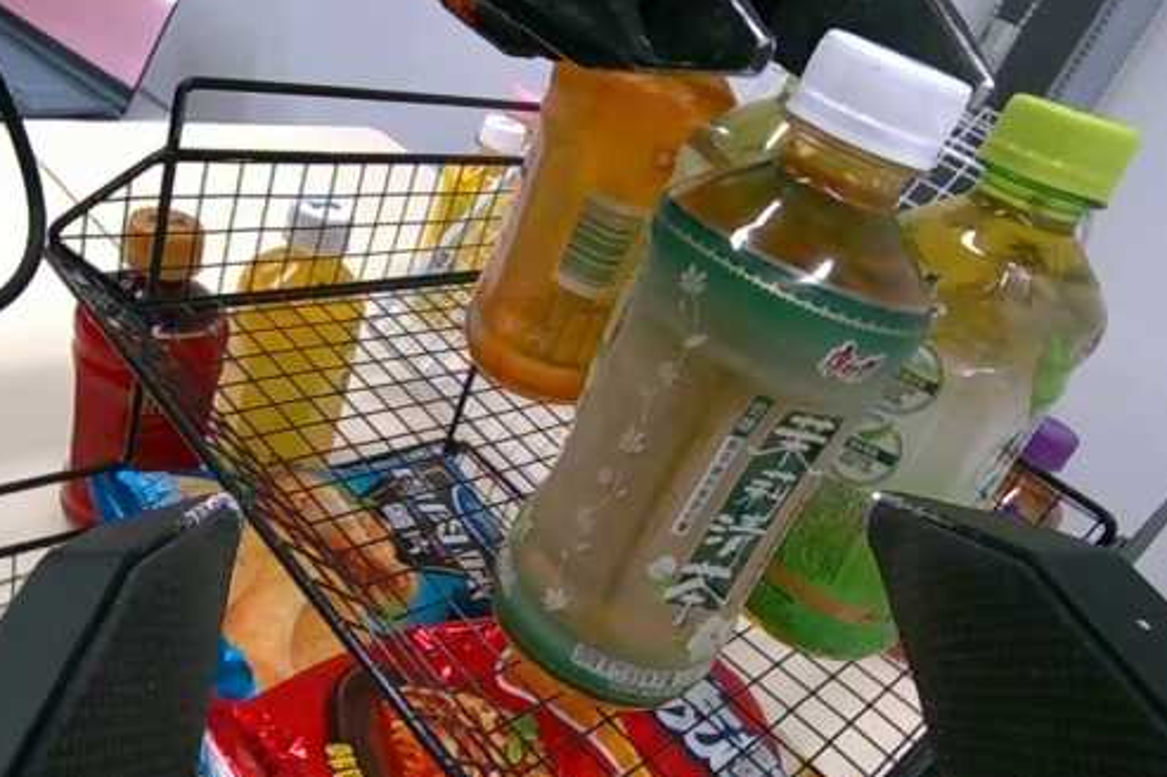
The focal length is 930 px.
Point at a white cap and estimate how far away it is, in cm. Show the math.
Position in the image: (865, 91)
Endpoints: (808, 66), (949, 134)
Span in the image = √((949 - 808)² + (134 - 66)²) = 157 px
Real span ≈ 2.7 cm
Depth = focal length · real span / span in the image = 930 · 2.7 / 157 = 16.0 cm
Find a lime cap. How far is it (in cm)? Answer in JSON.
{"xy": [1068, 150], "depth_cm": 19.8}
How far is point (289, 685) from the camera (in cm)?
28.8
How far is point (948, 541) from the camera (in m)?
0.087
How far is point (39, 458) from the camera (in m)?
0.435
